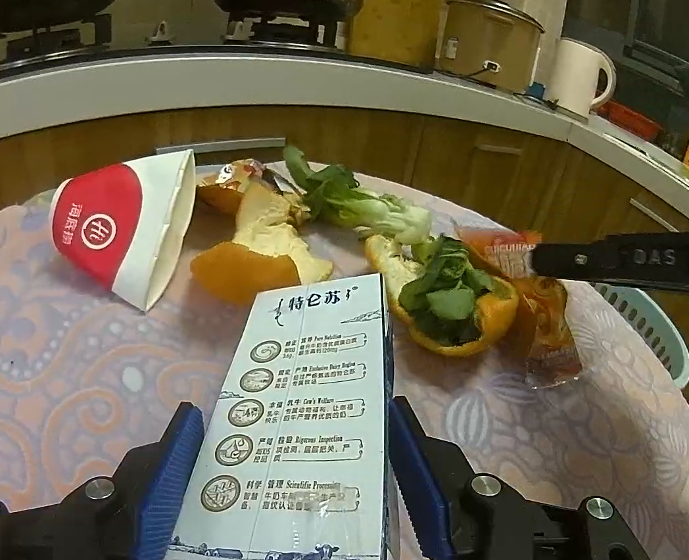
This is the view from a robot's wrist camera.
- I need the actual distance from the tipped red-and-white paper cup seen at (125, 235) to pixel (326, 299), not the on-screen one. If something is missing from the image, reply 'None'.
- 11.9 cm
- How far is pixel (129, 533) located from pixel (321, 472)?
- 4.7 cm
